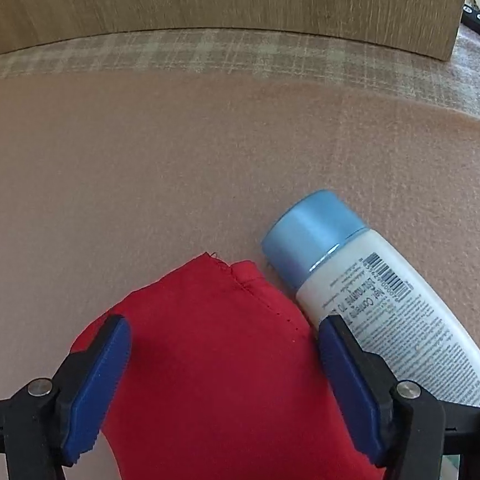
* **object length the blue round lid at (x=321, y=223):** 41 millimeters
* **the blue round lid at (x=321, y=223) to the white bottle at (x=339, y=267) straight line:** 21 millimeters
